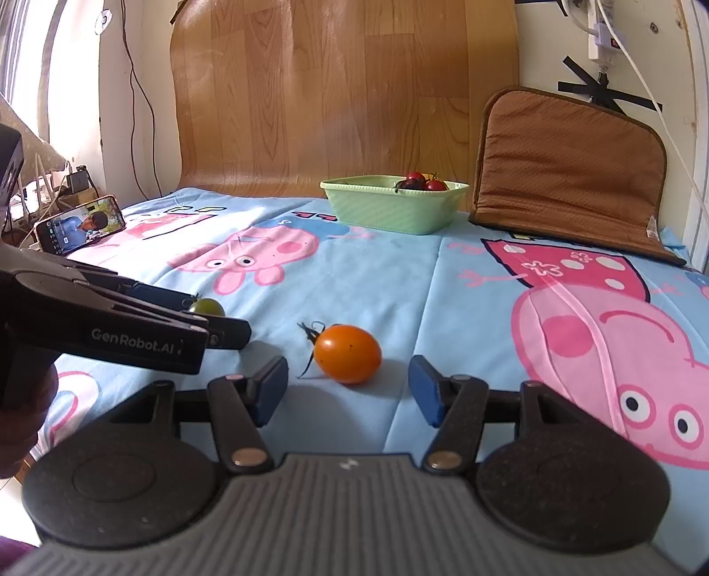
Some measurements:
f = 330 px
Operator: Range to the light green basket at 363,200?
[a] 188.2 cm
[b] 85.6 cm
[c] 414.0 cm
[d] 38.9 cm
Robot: [d]
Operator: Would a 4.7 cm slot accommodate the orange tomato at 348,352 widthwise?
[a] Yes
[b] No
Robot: [a]
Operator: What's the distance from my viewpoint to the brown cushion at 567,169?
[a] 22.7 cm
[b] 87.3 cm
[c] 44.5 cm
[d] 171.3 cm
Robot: [c]
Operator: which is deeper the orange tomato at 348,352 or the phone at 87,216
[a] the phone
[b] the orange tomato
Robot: [a]
